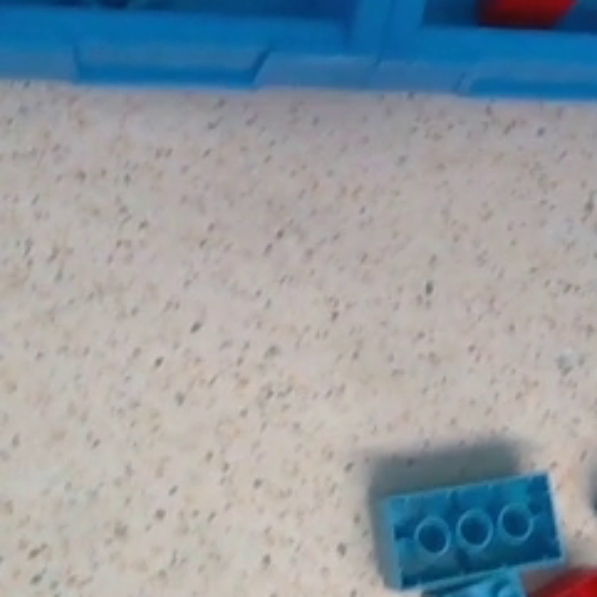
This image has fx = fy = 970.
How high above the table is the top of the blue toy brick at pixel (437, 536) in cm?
2.3 cm
